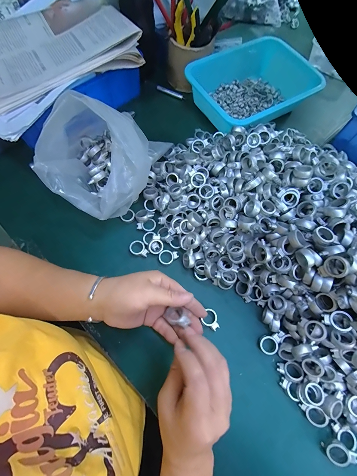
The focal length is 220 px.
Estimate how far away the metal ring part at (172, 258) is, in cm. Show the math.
Edges: (158, 257), (179, 257)
Physical size ≈ 3.6 cm
Apparent size = 179 − 158 = 21 px
Depth = focal length × physical size / apparent size = 220 × 3.6 / 21 = 37.7 cm
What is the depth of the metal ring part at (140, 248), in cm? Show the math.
Edges: (129, 250), (147, 250)
Physical size ≈ 3.2 cm
Apparent size = 147 − 129 = 18 px
Depth = focal length × physical size / apparent size = 220 × 3.2 / 18 = 39.1 cm
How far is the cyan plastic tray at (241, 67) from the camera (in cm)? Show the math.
Edges: (195, 104), (310, 63)
Physical size ≈ 27.3 cm
Apparent size = √((310 − 195)² + (104 − 63)²) = 122 px
Depth = focal length × physical size / apparent size = 220 × 27.3 / 122 = 49.2 cm
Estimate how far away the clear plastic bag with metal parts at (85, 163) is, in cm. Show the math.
Edges: (44, 123), (144, 187)
Physical size ≈ 19.1 cm
Apparent size = √((144 − 44)² + (187 − 123)²) = 119 px
Depth = focal length × physical size / apparent size = 220 × 19.1 / 119 = 35.3 cm
